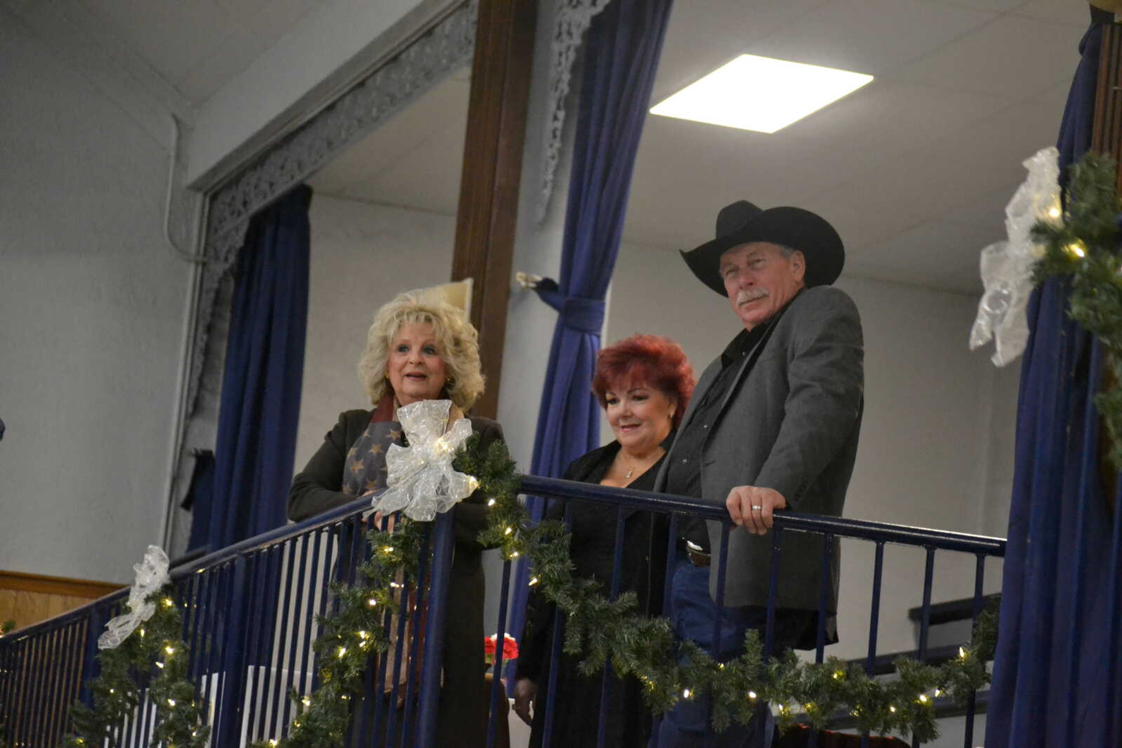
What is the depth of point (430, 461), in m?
6.624
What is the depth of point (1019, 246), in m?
5.169
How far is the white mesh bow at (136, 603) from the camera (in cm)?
914.3
